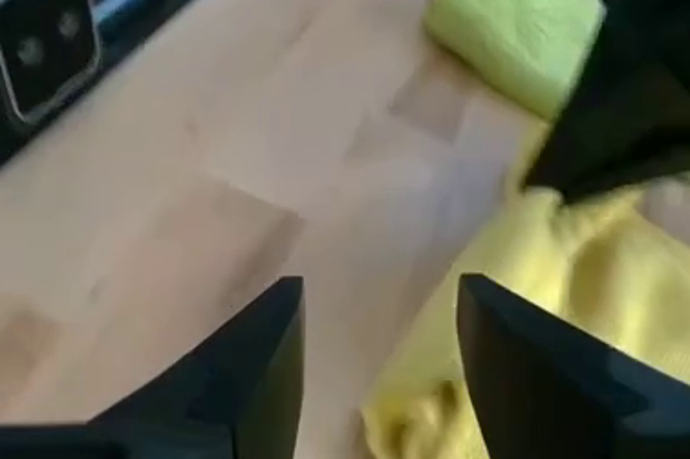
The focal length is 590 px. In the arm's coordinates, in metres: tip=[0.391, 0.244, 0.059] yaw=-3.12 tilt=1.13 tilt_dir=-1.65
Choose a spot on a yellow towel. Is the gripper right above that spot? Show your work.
Yellow towel: at (513, 13)
Going straight down, the gripper lands at: (308, 441)
Offset right in the picture ≈ 0.103 m
Offset up in the picture ≈ 0.228 m
Picture right, in the arm's axes = (cos(yaw), sin(yaw)) = (cos(-3.12), sin(-3.12)) = (-1.000, -0.022)
Picture up, in the arm's axes = (-sin(yaw), cos(yaw)) = (0.022, -1.000)
Move = offset right × picture right + offset up × picture up = 0.103 × (-1.000, -0.022) + 0.228 × (0.022, -1.000) = (-0.098, -0.230) m
Target = tip + move = (0.391, 0.244) + (-0.098, -0.230) = (0.293, 0.014) m
Length of the move = √((-0.098)² + (-0.230)²) = 0.250 m
Lined up (within 0.02 m)? 0.250 ≥ 0.02, so no
